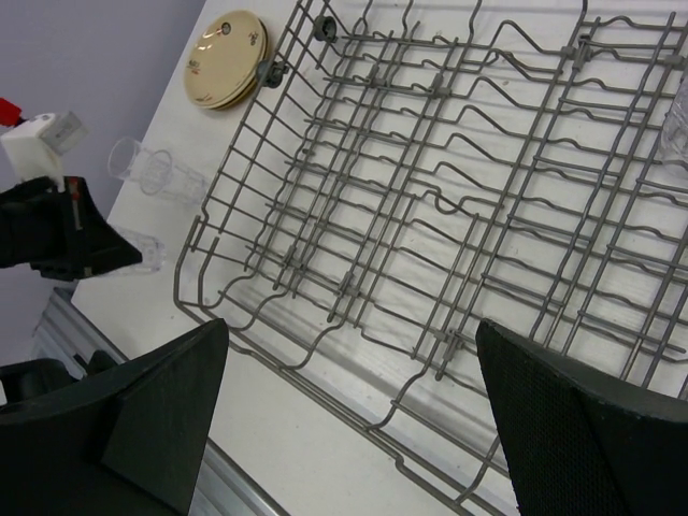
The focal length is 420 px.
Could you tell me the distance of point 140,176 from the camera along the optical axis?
62.0 cm

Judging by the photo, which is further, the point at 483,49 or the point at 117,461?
the point at 483,49

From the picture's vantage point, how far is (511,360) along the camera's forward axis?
11.3 centimetres

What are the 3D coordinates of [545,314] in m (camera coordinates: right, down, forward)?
(0.162, 0.042, 0.353)

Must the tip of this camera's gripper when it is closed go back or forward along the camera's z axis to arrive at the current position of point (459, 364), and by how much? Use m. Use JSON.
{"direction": "forward", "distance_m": 0.229}

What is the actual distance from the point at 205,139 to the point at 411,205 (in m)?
0.36

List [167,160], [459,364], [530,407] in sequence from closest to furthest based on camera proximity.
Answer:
[530,407]
[459,364]
[167,160]

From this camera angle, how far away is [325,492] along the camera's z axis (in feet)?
1.37

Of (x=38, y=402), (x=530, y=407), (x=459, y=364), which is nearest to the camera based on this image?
(x=38, y=402)

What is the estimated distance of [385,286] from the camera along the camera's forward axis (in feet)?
1.42

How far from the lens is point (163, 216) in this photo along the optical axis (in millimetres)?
641

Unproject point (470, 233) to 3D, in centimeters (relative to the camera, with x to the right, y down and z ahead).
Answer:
(11.1, -2.9, 40.0)

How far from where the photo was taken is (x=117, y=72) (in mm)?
690

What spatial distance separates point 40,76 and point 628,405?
31.54 inches

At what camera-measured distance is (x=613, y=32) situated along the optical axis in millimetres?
375

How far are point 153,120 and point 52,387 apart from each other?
45.1 centimetres

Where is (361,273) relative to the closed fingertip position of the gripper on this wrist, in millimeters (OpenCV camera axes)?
(11, -9, 295)

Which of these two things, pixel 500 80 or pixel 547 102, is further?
pixel 500 80

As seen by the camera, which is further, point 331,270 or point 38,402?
point 331,270

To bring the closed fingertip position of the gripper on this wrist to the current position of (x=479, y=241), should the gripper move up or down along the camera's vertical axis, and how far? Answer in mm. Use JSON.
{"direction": "up", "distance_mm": 40}

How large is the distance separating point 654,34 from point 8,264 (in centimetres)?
59.1

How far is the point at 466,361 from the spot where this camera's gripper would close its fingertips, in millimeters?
258

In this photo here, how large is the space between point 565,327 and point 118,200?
702 mm

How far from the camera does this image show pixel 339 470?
415 mm

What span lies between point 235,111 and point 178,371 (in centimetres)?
57.7

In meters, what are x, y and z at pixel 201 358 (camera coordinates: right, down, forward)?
(-0.044, 0.027, 0.123)

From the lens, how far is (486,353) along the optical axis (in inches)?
5.28
